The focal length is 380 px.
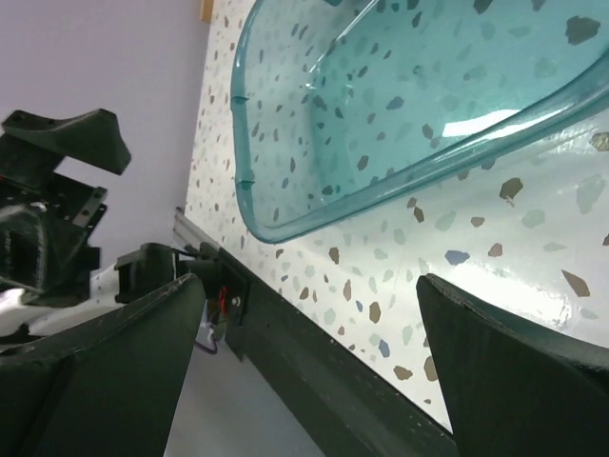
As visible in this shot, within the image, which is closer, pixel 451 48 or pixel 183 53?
pixel 451 48

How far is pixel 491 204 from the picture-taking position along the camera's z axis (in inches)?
10.03

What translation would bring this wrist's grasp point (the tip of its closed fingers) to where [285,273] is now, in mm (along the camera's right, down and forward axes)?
(-31, 31, 315)

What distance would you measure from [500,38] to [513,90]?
0.041m

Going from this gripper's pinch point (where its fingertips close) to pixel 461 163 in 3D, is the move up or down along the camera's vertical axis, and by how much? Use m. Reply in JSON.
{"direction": "up", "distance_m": 0.053}

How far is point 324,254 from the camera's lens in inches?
15.89

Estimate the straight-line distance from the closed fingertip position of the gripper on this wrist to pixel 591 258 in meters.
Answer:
0.167

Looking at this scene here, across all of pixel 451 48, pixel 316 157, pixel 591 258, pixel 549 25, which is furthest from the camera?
pixel 316 157

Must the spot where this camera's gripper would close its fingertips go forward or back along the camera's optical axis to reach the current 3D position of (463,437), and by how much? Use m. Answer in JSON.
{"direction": "back", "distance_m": 0.046}

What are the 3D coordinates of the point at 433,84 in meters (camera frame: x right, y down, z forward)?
(0.097, -0.120, 0.297)

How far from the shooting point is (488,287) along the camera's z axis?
25.4cm

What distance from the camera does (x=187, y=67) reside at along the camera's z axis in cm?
76.2

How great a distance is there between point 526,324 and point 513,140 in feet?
0.338

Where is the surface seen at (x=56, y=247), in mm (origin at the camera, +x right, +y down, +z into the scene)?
(-196, 10, 284)

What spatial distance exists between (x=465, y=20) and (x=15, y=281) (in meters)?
0.379

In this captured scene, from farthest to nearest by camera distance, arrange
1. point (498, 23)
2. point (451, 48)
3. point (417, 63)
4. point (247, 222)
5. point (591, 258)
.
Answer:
1. point (247, 222)
2. point (417, 63)
3. point (451, 48)
4. point (498, 23)
5. point (591, 258)

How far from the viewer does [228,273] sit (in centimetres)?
56.9

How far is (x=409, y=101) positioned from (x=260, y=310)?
32.3 centimetres

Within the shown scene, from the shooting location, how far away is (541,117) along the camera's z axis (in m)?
0.152

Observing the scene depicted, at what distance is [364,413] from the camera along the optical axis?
0.336m

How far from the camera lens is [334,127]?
0.398 metres

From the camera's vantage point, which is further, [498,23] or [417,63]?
[417,63]

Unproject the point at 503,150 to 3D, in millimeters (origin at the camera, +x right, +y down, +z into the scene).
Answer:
(87, -38, 169)

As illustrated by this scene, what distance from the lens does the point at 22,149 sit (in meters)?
0.295

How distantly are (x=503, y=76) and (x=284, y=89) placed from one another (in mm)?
299

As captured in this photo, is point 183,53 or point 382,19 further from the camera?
point 183,53

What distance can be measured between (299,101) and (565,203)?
323 mm
